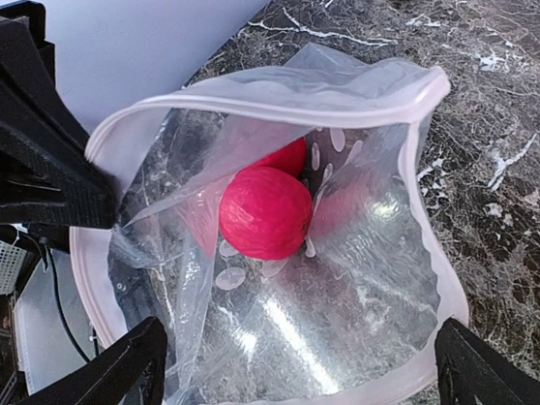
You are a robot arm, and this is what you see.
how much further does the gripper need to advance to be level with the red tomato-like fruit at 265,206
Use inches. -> Close to 5.7 in.
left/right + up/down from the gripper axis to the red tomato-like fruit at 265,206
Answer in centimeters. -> You'd move 2.7 cm to the left and 3.9 cm down.
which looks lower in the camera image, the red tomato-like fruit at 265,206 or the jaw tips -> The jaw tips are lower in the camera image.
